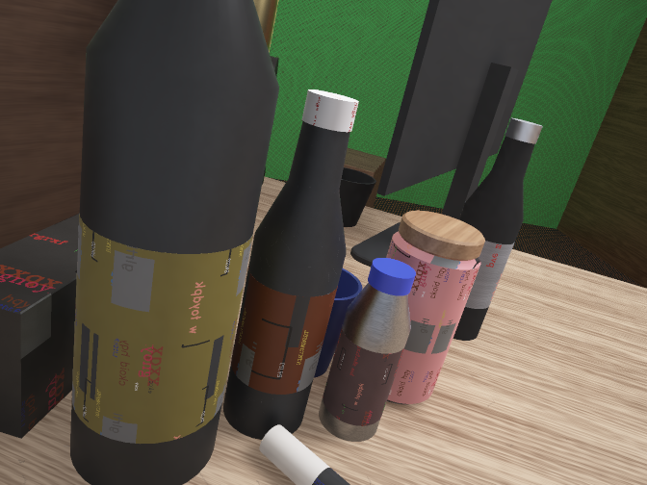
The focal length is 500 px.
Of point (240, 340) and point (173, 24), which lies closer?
point (173, 24)

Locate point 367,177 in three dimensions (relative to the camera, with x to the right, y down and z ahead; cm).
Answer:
(7.2, -10.6, 80.6)

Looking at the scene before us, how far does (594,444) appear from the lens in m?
0.418

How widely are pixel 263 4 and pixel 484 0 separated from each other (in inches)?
15.41

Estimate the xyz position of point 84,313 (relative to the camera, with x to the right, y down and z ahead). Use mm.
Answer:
(-120, 36, 249)

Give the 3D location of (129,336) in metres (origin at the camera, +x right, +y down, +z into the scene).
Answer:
(-0.094, 0.046, 0.242)

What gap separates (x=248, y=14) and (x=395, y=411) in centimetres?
31.2

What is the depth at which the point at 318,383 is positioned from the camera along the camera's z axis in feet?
1.350

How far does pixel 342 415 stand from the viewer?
0.353 metres

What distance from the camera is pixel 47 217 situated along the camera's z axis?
0.443 metres

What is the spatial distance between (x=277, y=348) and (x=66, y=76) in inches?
11.49

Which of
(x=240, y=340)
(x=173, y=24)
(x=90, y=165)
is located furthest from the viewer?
(x=240, y=340)

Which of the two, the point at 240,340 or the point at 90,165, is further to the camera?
the point at 240,340

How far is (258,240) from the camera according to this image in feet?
0.996

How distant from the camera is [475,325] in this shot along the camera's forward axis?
52.8 centimetres

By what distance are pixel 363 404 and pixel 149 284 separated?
184 millimetres

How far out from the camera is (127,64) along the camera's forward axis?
19.7 cm

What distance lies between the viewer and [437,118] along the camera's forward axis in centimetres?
50.4

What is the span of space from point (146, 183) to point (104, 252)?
0.140 feet

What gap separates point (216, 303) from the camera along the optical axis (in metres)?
0.253

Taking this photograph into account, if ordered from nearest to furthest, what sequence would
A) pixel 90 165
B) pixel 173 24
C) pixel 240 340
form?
pixel 173 24 → pixel 90 165 → pixel 240 340

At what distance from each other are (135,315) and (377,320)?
0.507 ft
